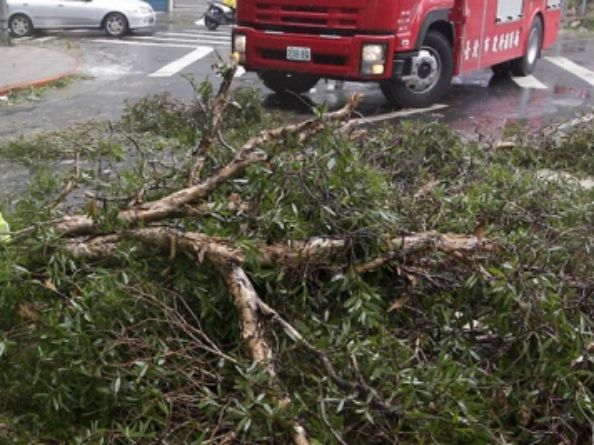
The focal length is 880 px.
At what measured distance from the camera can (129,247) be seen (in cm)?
409

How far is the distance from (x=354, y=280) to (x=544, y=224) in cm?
137

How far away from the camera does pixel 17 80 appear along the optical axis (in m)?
13.4

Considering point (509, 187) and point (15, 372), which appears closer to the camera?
point (15, 372)

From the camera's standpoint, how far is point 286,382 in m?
3.41

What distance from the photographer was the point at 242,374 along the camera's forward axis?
3341 millimetres

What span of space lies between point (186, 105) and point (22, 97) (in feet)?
13.0

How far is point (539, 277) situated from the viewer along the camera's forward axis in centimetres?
391

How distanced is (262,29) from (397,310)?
25.3ft

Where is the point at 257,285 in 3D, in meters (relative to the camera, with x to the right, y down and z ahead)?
(-0.18, 0.29, 3.98)

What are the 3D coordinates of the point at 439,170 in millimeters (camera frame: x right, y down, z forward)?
(979, -356, 6414)

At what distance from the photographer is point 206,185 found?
4.61 m

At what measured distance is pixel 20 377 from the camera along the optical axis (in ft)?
11.8

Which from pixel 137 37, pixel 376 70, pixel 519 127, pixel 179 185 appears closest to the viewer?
pixel 179 185

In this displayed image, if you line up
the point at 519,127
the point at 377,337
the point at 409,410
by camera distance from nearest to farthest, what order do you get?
the point at 409,410
the point at 377,337
the point at 519,127

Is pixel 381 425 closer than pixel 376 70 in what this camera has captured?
Yes

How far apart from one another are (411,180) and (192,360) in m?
2.94

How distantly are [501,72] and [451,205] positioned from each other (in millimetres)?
10536

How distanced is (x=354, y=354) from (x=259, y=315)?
0.50m

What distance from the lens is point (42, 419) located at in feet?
11.4

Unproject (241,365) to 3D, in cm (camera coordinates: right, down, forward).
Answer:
(-22, 56, 340)

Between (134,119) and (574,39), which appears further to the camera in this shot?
(574,39)

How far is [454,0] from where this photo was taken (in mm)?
11729
